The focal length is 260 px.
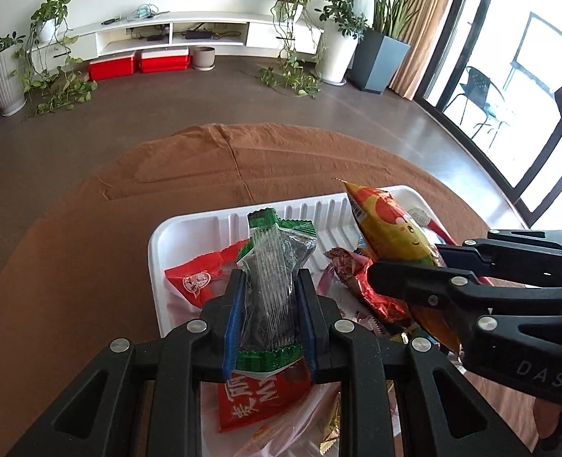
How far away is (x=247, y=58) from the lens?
1.638 metres

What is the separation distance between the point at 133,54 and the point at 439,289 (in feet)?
6.149

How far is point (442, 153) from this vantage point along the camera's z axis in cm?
154.6

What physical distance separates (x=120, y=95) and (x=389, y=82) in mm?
2186

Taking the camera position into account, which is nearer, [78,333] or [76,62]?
[78,333]

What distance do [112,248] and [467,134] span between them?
2.637m

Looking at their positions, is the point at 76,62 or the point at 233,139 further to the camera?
the point at 76,62

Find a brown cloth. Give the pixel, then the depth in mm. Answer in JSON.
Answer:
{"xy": [120, 212], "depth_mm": 201}

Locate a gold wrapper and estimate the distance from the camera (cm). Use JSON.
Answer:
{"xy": [331, 428], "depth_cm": 10.5}

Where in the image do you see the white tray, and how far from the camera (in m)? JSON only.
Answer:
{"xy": [178, 237], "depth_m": 0.181}

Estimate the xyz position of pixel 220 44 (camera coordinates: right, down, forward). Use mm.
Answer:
(-371, -1147, 1270)

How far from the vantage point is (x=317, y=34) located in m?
1.365

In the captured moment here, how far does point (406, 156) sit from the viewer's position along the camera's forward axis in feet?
4.409

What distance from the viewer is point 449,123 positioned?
1.860 meters

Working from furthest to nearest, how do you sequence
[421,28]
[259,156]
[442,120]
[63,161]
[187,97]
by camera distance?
[442,120], [421,28], [187,97], [63,161], [259,156]

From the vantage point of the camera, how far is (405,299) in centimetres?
10.4

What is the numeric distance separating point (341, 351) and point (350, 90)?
204.7cm

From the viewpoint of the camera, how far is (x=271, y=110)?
1275mm

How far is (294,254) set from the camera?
0.393ft

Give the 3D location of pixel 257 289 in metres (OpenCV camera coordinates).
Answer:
(-0.010, 0.026, 0.108)
